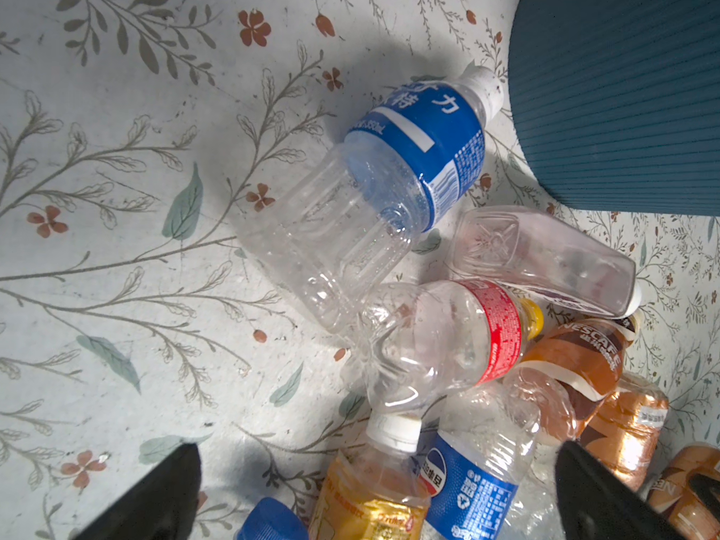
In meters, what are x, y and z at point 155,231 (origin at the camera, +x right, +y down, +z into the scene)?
(-0.096, -0.017, 0.174)

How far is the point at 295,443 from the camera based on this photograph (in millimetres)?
217

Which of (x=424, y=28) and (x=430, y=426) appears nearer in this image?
(x=424, y=28)

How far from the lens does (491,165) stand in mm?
263

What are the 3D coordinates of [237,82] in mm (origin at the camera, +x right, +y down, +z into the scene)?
(-61, -89, 182)

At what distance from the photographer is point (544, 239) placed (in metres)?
0.206

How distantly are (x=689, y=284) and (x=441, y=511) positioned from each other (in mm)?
428

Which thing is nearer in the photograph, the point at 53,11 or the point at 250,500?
the point at 53,11

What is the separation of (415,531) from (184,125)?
8.77 inches

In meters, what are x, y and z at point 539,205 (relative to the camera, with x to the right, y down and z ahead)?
(0.149, -0.050, 0.290)

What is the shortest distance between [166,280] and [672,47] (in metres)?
0.272

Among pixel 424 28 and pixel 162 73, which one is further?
pixel 424 28

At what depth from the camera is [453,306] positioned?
200 mm

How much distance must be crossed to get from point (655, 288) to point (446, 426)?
320mm

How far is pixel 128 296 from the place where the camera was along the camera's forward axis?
172 mm

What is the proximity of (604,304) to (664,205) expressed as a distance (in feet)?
0.242

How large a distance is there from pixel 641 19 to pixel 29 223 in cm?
30.5

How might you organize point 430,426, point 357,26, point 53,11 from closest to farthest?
point 53,11 → point 357,26 → point 430,426

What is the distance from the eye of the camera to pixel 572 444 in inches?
3.54

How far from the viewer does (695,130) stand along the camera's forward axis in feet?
0.581

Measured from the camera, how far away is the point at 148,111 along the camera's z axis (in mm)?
167

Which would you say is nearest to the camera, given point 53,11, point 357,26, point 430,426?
point 53,11

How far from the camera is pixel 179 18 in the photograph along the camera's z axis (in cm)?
16.8
